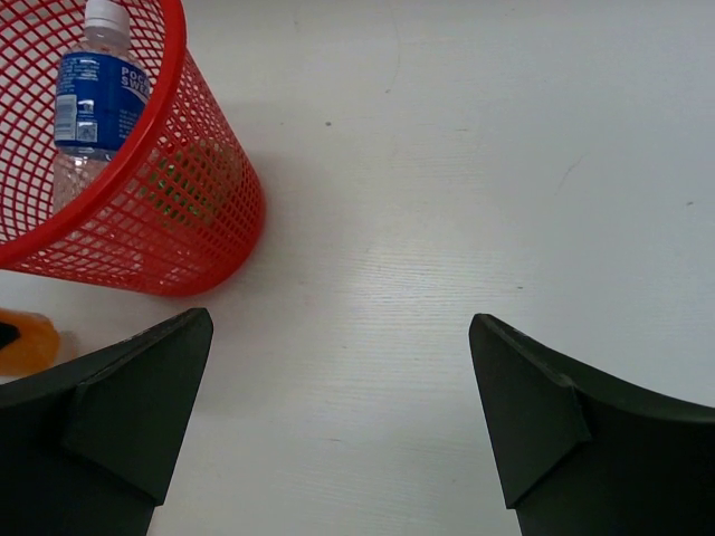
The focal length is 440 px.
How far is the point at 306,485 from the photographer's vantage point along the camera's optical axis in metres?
0.37

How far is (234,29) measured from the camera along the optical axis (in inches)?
22.24

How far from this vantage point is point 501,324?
13.0 cm

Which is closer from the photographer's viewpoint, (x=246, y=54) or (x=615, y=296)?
(x=615, y=296)

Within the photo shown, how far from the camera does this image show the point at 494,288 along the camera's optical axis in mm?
389

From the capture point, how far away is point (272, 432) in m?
0.40

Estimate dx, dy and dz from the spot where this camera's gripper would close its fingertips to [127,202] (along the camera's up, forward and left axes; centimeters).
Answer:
(6.1, 11.7, 13.4)

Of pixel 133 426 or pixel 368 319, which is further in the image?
pixel 368 319

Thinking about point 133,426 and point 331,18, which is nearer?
point 133,426

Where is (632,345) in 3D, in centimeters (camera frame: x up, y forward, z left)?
(-5.7, 35.1, -22.3)

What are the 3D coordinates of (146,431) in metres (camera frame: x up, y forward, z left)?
(-0.039, 0.107, 0.052)

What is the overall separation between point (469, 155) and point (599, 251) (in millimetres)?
150

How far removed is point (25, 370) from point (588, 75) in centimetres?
61.1

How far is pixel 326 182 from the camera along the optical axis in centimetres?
46.2

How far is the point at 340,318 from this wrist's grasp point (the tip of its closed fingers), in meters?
0.27

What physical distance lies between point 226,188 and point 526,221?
26.7 cm

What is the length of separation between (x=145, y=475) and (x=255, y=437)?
1.016 ft

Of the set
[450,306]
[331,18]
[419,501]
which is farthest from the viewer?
[331,18]

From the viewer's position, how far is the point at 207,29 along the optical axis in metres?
0.58

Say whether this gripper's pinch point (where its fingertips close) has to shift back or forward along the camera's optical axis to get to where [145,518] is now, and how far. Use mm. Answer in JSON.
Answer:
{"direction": "back", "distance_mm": 42}

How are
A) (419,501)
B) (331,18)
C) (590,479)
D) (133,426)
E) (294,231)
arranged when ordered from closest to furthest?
(590,479) → (133,426) → (419,501) → (294,231) → (331,18)

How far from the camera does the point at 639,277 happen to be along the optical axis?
36.5cm

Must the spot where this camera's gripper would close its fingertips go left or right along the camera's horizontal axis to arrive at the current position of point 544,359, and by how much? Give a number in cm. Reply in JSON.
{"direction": "right", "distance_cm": 4.9}

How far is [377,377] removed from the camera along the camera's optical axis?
0.39 metres

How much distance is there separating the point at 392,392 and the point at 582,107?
0.33m

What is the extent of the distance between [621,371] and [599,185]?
0.17 metres

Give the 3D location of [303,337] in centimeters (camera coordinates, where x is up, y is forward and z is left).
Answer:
(-6.0, 41.6, 5.2)
